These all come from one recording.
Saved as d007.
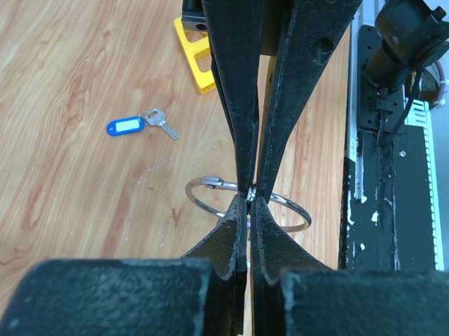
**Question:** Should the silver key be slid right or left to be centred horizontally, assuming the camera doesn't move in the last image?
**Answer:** right

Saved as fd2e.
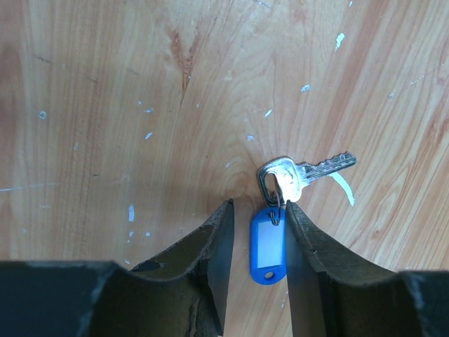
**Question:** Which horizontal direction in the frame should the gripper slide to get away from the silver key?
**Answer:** left

